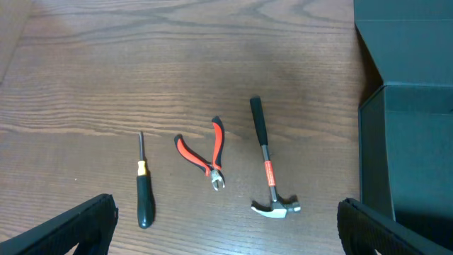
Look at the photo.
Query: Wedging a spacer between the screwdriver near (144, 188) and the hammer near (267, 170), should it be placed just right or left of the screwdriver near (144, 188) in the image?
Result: right
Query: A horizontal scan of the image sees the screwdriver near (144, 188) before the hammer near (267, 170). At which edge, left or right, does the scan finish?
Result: right
